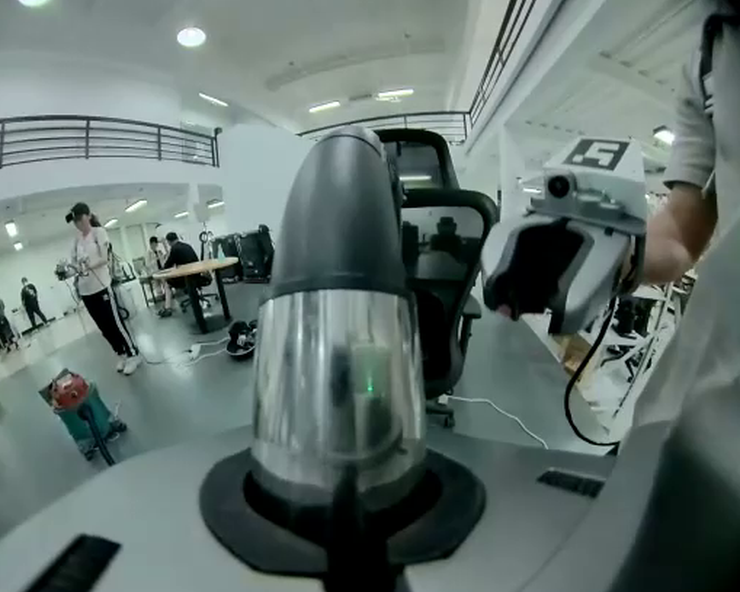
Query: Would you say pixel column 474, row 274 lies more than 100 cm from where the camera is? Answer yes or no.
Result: No
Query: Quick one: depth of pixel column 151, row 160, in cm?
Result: Approximately 265.6 cm.
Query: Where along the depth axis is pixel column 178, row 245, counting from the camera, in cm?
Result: 253.1 cm or so.
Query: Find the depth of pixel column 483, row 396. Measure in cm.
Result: Depth: 129.4 cm.
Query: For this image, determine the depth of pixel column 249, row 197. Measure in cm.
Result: Around 435.3 cm.
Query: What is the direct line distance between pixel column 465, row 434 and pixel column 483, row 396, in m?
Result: Estimated: 0.358 m.
